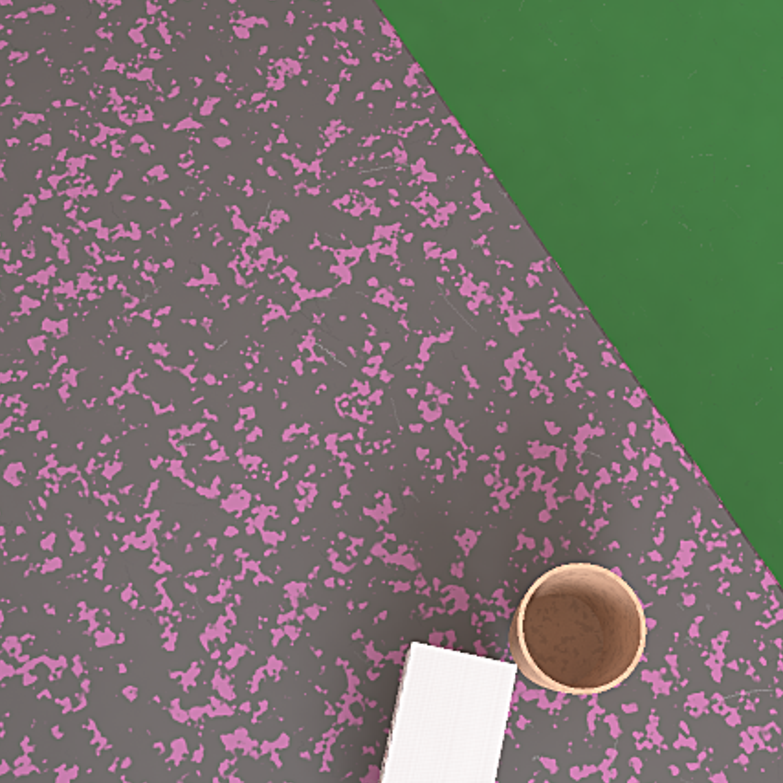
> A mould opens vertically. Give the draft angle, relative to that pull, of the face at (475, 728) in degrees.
90
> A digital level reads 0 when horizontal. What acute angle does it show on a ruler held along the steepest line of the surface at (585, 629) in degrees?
0
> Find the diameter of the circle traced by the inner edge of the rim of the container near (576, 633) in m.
0.045
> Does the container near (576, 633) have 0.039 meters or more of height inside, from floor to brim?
yes
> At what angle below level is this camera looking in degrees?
74
